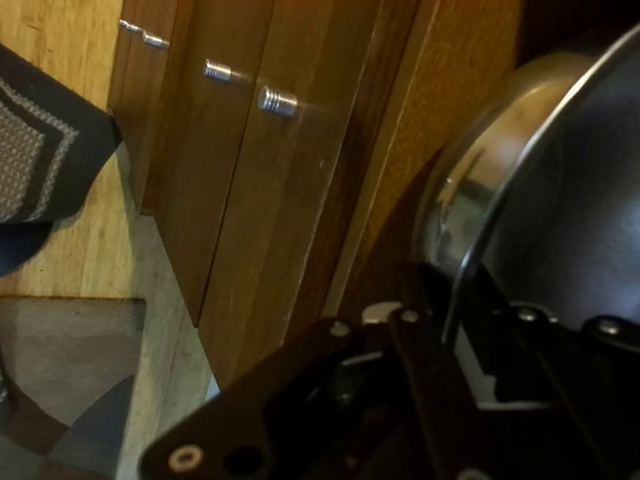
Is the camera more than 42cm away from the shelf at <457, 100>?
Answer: No
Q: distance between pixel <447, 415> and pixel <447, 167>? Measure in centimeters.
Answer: 9.2cm
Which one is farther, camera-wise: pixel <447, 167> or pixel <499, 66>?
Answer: Pixel <499, 66>.
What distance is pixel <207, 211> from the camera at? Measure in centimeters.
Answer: It's about 36.4cm away.
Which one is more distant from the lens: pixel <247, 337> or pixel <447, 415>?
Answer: Pixel <247, 337> is deeper.
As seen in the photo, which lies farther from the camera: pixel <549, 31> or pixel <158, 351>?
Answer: Pixel <158, 351> is deeper.
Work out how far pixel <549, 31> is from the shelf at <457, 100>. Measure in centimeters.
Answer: Estimated: 5.8cm.
